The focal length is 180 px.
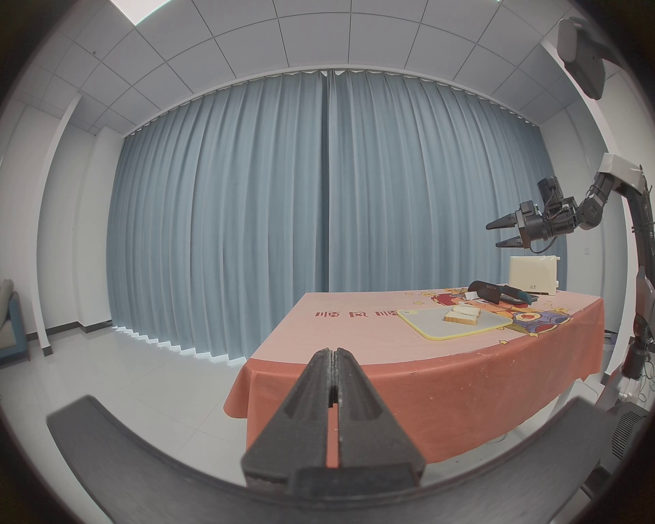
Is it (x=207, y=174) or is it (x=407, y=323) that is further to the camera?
(x=207, y=174)

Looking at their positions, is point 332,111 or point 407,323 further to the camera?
point 332,111

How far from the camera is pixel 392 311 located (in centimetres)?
48.6

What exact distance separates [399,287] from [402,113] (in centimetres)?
156.5

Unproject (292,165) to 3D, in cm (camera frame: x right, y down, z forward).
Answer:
(-26.8, -74.4, 128.4)

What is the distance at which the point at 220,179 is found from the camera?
4.368ft

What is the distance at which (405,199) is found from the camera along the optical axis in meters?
1.270

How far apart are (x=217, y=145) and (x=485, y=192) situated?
2.518 meters

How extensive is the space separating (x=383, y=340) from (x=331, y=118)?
1.662 m

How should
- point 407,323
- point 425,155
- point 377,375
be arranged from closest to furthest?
1. point 377,375
2. point 407,323
3. point 425,155

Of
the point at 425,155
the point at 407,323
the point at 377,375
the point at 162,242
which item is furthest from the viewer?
the point at 162,242

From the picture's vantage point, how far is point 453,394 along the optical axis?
19.5cm

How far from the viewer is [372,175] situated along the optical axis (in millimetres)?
1276

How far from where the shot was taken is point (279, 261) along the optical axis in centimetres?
132.2

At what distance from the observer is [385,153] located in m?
1.270

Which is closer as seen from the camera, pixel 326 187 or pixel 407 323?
pixel 407 323

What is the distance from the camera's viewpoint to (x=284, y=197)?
1309 millimetres

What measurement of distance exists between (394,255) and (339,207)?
543mm

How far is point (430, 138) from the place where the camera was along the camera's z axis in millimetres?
1251

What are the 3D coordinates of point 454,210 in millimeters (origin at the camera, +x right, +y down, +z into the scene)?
(1051, -412, 1250)

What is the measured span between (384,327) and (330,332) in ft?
0.400

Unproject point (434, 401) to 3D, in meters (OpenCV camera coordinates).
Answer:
(0.160, 0.209, 0.196)

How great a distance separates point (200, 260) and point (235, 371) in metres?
0.977
